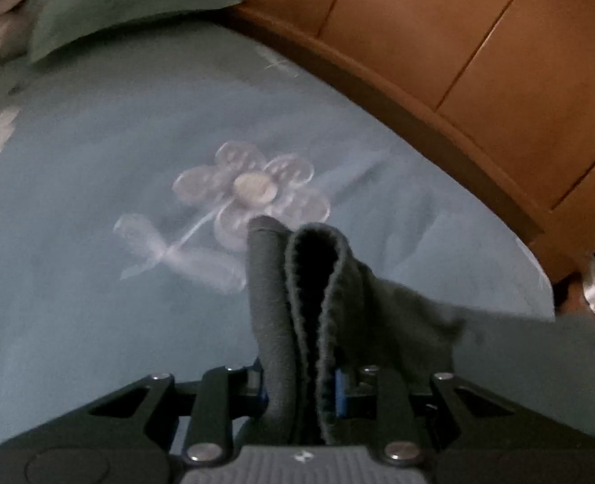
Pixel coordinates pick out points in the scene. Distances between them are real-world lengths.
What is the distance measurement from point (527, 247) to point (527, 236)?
0.83 inches

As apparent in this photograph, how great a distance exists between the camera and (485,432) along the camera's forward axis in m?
0.059

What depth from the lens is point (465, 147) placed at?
0.481 meters

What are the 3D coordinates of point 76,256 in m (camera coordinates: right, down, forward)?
(-0.181, 0.007, 0.233)

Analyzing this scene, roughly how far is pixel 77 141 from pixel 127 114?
0.075m

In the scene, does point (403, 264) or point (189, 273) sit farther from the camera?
point (403, 264)

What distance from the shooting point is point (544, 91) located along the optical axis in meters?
0.383

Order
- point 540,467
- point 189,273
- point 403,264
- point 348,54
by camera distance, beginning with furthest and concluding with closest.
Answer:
point 348,54 > point 403,264 > point 189,273 > point 540,467

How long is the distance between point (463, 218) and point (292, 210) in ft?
0.889

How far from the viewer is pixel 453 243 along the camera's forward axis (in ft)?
1.332

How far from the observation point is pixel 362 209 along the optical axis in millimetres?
380

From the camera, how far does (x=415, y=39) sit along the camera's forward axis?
1.509 feet

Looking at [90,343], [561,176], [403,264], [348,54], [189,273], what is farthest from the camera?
[348,54]

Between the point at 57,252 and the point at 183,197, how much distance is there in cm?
12.8

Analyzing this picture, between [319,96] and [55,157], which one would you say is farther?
[319,96]

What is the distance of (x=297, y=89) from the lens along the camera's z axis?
0.514m

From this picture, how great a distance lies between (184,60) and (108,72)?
12.7 centimetres

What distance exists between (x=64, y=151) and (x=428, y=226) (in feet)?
1.442

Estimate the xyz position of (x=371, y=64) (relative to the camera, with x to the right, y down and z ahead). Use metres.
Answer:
(0.126, -0.311, 0.521)

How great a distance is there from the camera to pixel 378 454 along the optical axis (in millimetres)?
58

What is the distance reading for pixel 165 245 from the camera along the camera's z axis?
10.63 inches

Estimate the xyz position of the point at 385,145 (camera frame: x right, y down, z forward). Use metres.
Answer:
(0.134, -0.150, 0.493)

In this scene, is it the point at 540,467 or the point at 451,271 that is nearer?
the point at 540,467
